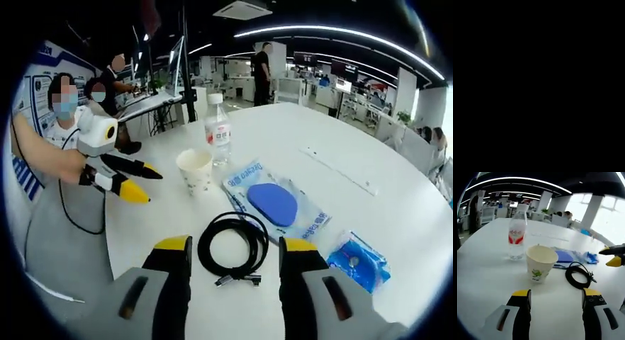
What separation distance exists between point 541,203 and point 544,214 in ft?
8.484

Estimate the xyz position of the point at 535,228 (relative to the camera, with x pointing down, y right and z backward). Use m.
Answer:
(-0.247, -0.051, -0.631)

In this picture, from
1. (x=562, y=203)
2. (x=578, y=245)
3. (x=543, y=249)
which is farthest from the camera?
(x=562, y=203)

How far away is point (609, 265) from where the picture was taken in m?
0.134

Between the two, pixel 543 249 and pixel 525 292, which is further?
pixel 543 249

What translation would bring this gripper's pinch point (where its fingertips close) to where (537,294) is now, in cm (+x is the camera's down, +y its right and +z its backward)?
(3.8, -3.1, -4.3)

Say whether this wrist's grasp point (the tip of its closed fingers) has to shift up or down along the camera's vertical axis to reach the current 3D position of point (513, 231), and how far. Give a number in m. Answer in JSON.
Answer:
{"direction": "up", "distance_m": 0.120}

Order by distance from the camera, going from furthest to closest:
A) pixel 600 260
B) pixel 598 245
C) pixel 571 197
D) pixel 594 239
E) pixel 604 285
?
pixel 571 197, pixel 594 239, pixel 598 245, pixel 600 260, pixel 604 285

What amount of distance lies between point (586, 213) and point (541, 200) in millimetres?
3474

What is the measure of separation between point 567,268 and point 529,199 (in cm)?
588.3

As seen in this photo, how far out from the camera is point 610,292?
0.592 feet

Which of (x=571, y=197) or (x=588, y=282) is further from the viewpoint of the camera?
(x=571, y=197)

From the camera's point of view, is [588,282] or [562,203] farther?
[562,203]

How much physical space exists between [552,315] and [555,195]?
21.354ft

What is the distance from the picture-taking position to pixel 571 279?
0.704 feet

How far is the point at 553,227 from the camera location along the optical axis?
82.8 centimetres

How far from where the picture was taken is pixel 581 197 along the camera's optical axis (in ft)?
8.078

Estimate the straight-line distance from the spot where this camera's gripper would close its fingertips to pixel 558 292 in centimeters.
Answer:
7.6

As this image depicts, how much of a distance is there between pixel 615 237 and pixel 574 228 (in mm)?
1410

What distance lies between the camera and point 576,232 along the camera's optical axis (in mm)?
1076

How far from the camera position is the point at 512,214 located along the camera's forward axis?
2982mm

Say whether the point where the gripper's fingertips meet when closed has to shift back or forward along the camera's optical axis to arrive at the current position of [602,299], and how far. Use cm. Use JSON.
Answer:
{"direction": "back", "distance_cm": 6.5}

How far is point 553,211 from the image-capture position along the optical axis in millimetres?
4845

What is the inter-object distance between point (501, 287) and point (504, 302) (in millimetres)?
40

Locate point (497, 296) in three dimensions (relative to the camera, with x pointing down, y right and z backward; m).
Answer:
(0.090, -0.107, -0.132)

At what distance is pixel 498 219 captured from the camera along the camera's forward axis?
0.720 meters

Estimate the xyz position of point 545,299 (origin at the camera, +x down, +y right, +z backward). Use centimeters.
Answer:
(10.3, 0.6, -15.6)
